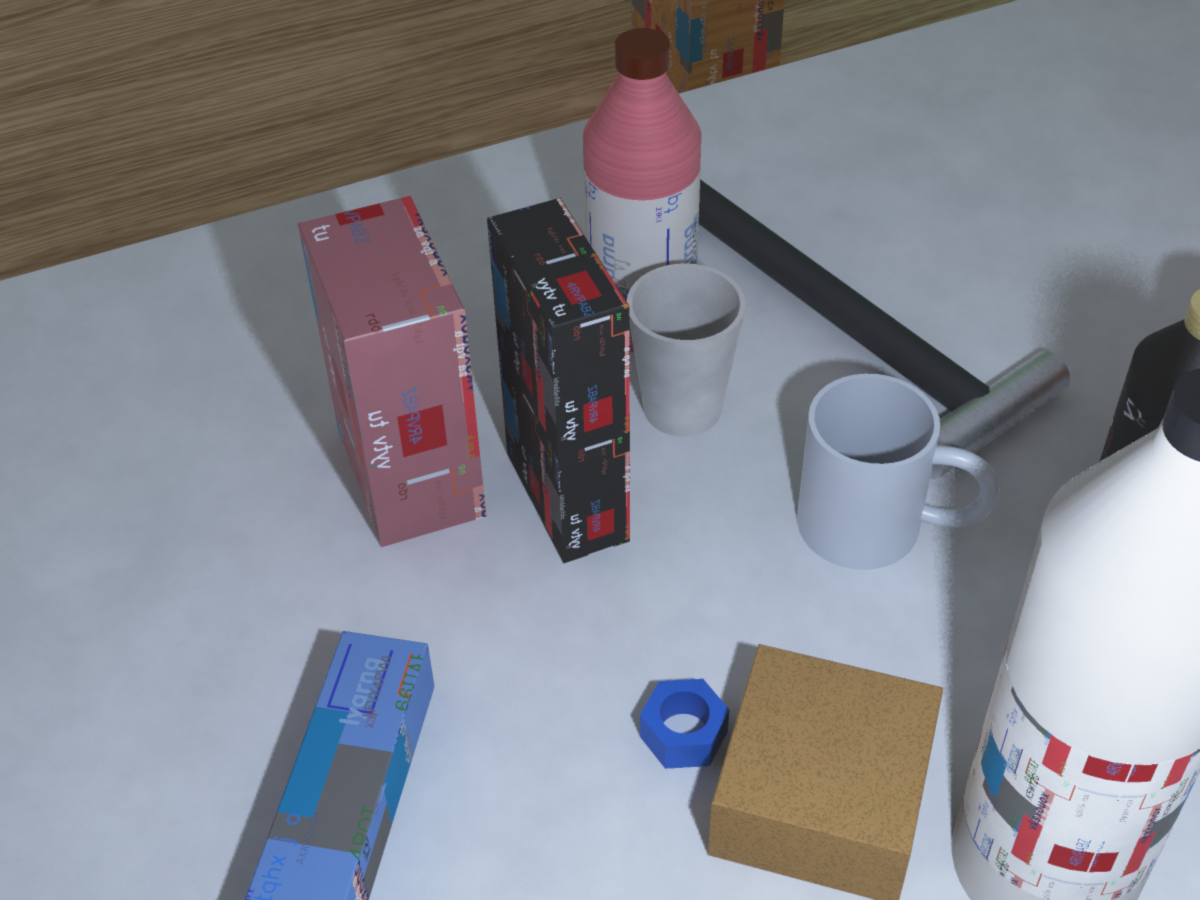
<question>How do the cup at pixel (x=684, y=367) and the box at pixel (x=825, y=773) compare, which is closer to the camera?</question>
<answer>the box</answer>
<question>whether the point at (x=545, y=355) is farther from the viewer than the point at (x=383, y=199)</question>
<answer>no</answer>
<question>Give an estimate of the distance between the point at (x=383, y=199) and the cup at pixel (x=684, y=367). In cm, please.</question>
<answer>31.0 cm</answer>
